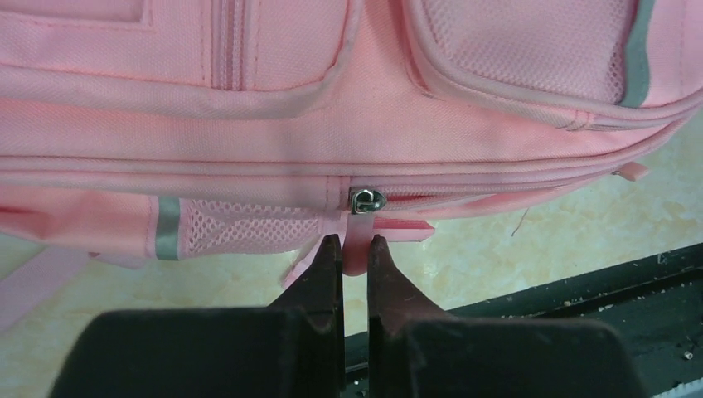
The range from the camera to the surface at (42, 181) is 11.0 centimeters.
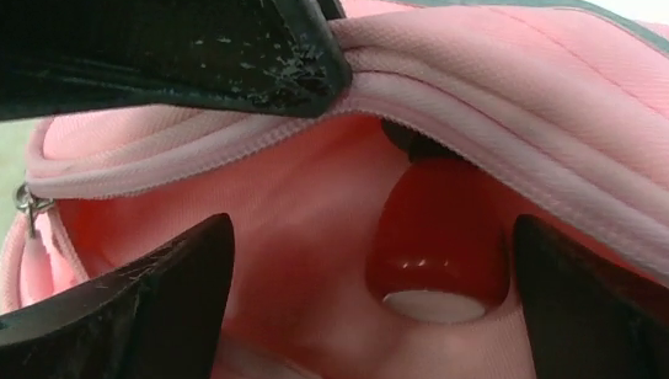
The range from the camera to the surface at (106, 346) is 8.5 centimeters.
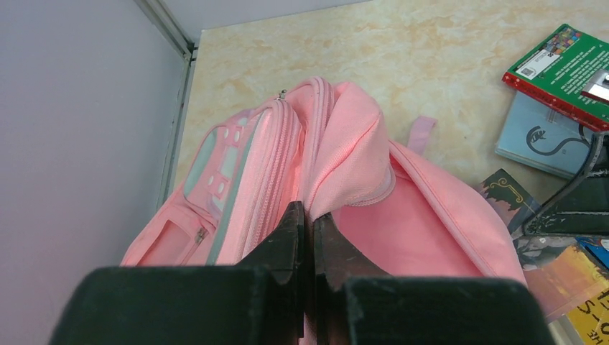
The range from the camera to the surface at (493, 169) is 41.4 centimeters.
